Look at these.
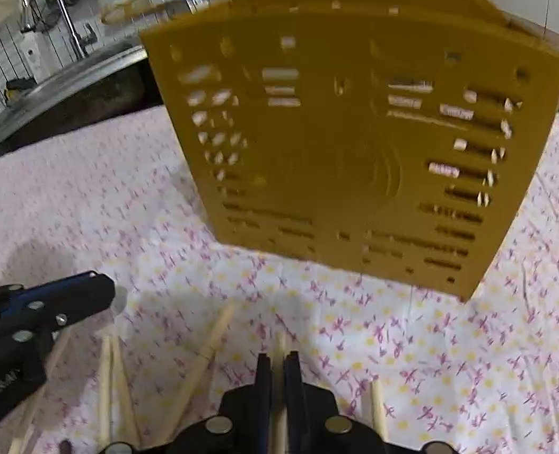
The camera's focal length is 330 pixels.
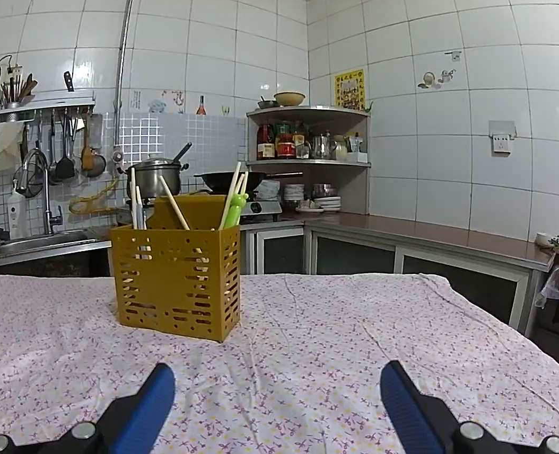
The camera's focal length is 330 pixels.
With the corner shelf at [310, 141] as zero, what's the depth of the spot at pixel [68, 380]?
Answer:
-69.0 inches
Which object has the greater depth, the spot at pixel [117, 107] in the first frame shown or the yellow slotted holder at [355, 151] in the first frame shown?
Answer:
the spot at pixel [117, 107] in the first frame shown
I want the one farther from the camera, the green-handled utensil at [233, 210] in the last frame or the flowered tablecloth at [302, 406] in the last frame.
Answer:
the green-handled utensil
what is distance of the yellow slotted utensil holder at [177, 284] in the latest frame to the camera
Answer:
14.4 inches
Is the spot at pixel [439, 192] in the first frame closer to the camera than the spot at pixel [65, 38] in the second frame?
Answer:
yep
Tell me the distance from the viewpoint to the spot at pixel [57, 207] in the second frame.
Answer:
50.8 inches
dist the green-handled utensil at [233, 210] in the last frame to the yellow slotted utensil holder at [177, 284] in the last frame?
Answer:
4.6 inches
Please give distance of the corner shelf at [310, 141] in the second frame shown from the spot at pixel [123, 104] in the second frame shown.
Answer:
44.3 inches
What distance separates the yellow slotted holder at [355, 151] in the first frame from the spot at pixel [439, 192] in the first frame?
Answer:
1.4 inches
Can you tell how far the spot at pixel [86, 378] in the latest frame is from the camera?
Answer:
10.0 inches
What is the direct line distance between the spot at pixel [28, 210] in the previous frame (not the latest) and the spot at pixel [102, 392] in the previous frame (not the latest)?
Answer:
9.1 inches
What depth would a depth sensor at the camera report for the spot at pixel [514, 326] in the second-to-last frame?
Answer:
5.1 inches
